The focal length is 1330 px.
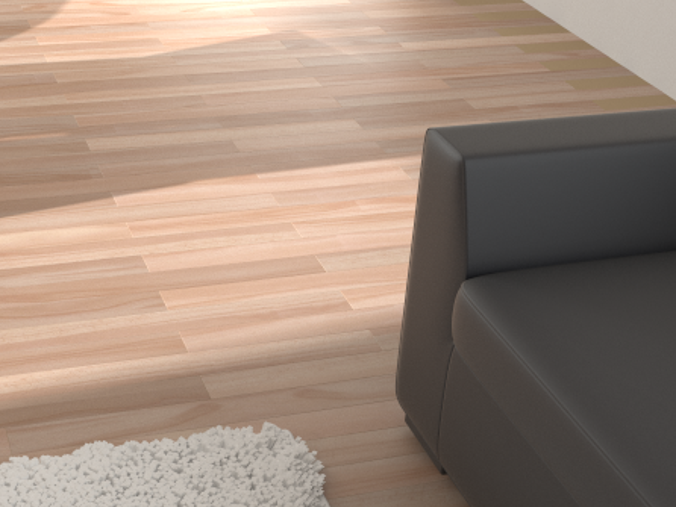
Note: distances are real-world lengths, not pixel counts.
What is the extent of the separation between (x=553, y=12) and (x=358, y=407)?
2.69 meters

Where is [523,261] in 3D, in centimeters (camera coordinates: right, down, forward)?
(32, 1, 240)

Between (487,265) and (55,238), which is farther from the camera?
(55,238)

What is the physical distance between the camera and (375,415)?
109 inches

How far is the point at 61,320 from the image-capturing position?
9.67 ft

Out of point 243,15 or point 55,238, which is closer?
point 55,238

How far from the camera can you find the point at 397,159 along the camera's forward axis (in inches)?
151

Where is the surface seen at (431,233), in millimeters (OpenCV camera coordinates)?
(167, -38, 2449)

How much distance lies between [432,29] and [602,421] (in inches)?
119

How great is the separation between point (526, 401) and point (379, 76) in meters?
2.41

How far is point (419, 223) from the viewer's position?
2493 millimetres

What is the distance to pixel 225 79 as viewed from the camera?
14.0ft

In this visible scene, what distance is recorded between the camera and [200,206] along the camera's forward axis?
347 centimetres

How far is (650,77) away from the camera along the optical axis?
453 cm

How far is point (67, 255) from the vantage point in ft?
10.5

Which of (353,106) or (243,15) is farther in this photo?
(243,15)

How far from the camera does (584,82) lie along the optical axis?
4503 mm

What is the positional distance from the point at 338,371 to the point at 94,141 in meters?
1.25

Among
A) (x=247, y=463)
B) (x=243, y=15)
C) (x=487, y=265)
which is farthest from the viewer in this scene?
(x=243, y=15)

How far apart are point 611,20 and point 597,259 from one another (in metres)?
2.44

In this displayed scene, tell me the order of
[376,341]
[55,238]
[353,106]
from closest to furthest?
[376,341], [55,238], [353,106]

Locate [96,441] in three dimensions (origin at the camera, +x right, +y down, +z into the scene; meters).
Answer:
(-0.46, 0.35, 2.56)

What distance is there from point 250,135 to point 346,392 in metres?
1.27
